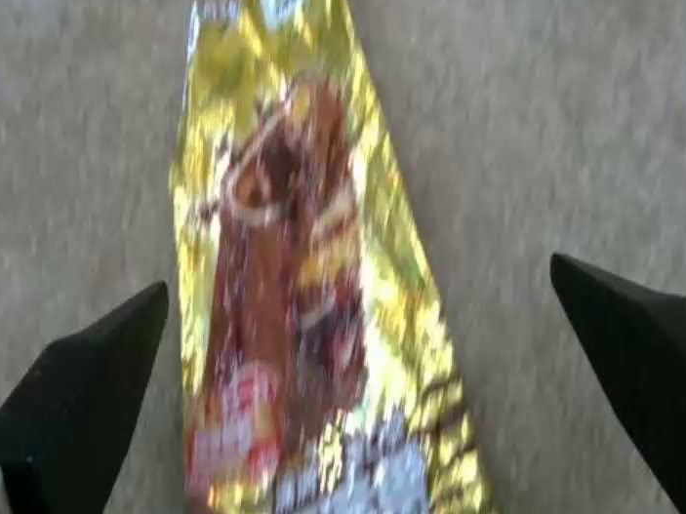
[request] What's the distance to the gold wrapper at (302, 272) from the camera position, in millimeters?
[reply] Around 135 mm.
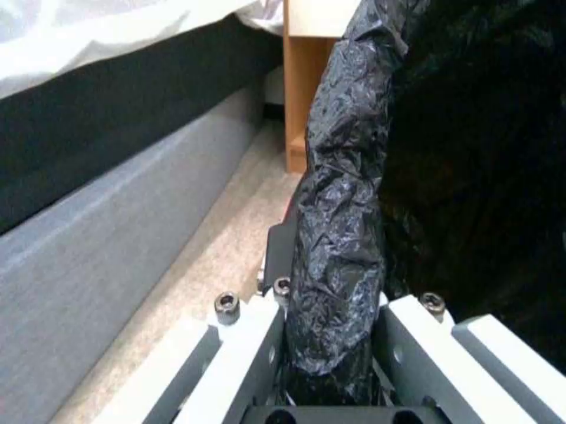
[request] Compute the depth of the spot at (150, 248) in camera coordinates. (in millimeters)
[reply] It's 498 mm away.
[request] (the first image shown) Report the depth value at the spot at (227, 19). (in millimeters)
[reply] I'd say 160 mm.
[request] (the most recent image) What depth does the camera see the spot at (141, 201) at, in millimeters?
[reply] I'd say 467 mm.
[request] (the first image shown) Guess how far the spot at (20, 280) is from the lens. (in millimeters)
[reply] Around 140 mm.
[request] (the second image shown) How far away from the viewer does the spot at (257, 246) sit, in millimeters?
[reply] Somewhere near 599 mm.
